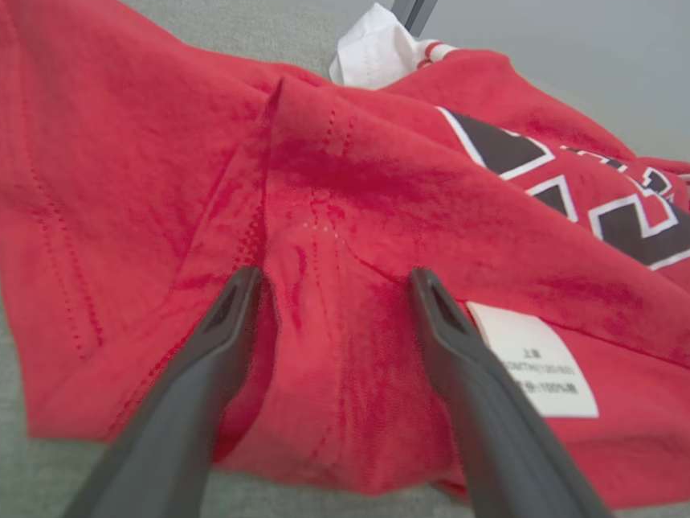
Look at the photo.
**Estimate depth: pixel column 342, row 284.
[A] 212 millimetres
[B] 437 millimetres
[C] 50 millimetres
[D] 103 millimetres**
D

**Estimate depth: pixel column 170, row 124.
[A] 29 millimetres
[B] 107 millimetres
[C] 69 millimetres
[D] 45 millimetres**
B

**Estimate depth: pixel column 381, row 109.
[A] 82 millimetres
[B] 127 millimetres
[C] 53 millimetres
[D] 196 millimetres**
B

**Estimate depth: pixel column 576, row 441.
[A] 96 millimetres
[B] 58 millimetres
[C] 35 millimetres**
A

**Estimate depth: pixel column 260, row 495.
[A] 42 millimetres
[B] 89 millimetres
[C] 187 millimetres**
B

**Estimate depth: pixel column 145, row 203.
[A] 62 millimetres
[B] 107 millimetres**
B

